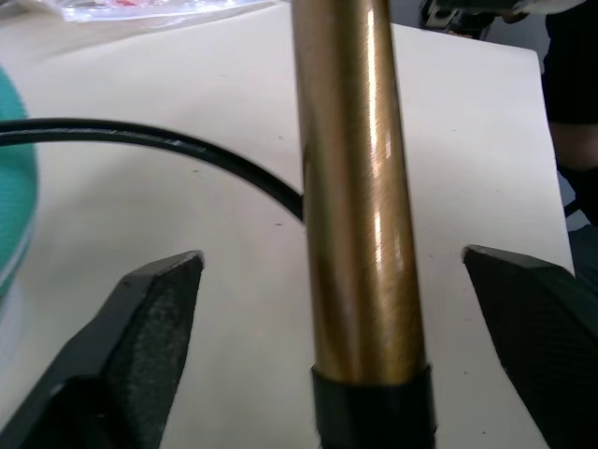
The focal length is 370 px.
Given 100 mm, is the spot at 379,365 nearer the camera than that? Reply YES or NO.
YES
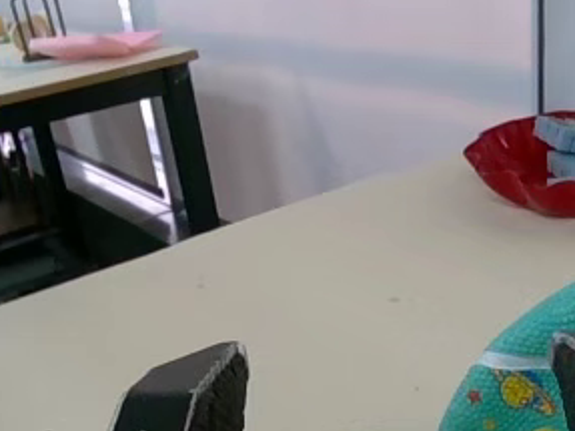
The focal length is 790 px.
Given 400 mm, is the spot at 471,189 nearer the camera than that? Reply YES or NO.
NO
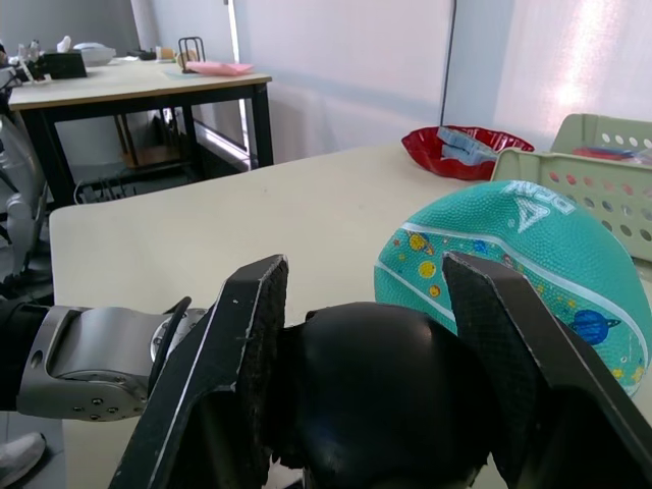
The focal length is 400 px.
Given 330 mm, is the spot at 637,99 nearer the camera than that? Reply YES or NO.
NO
